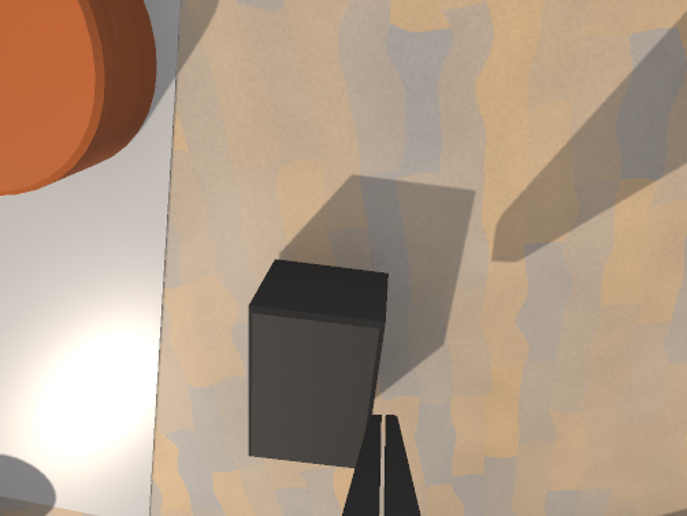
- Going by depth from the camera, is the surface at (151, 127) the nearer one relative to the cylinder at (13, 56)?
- No.
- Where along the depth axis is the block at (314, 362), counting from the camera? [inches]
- Around 4.4 inches.
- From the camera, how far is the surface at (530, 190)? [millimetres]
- Around 120 millimetres.
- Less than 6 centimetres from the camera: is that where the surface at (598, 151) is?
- No.
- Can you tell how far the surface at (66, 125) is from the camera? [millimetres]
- Around 101 millimetres.
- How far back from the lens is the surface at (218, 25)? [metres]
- Around 0.114 metres.
